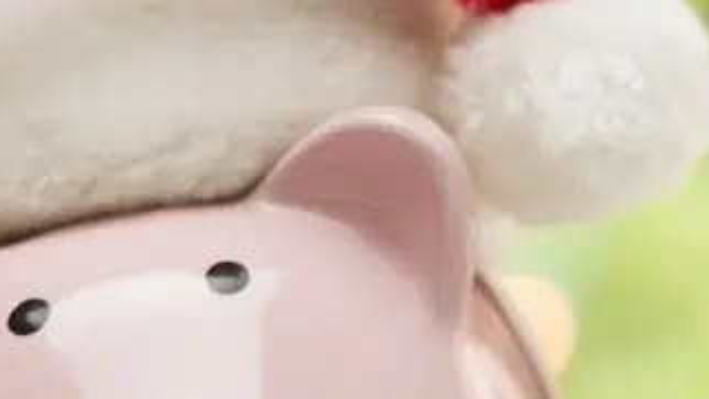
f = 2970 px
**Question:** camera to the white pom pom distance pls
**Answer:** 46.4 centimeters

